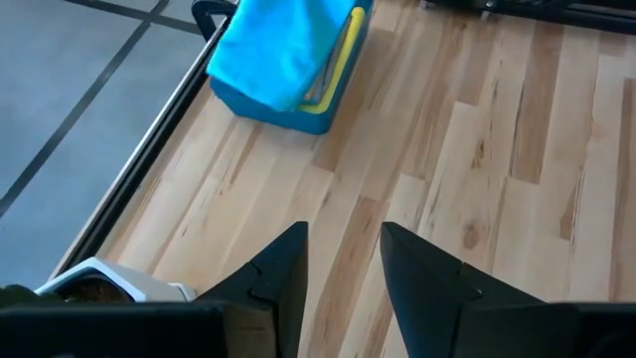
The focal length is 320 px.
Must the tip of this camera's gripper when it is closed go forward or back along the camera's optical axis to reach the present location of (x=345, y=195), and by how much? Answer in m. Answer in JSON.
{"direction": "forward", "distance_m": 0.341}

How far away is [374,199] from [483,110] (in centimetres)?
21.8

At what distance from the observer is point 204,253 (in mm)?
438

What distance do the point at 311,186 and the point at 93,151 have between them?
1.610 m

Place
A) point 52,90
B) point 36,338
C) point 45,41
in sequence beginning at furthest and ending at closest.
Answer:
point 45,41 → point 52,90 → point 36,338

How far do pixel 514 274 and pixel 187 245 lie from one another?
1.387 feet

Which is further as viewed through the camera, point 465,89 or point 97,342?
point 465,89

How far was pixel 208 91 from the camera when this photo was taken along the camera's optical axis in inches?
21.65

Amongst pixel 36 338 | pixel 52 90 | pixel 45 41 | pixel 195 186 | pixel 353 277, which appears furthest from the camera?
pixel 45 41

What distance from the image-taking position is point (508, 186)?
42.9cm

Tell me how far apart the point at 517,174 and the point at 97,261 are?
505mm

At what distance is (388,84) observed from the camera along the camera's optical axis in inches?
20.41

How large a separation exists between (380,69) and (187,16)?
1842mm

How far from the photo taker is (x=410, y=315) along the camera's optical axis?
3.27 inches

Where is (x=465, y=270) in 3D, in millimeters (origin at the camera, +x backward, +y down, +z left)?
(-71, 20, -32)

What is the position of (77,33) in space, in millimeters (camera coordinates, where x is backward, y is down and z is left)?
(-1972, -918, 1506)

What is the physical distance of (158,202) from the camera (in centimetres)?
47.5

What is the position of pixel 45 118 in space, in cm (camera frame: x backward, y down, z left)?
(-172.2, -34.0, 148.8)

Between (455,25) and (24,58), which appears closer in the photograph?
(455,25)

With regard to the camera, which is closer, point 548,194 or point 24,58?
point 548,194

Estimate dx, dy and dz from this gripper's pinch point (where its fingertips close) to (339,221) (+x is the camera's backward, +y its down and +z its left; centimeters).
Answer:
(-32.6, 3.4, -1.6)

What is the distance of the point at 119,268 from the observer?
316 millimetres

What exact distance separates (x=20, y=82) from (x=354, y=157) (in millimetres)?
2329

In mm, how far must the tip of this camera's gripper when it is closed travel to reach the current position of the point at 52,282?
332

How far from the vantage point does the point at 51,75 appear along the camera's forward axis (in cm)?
185.0

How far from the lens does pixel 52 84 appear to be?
71.65 inches

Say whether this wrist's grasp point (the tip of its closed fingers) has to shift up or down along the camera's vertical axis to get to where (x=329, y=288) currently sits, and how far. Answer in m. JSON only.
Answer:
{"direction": "down", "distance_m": 0.115}
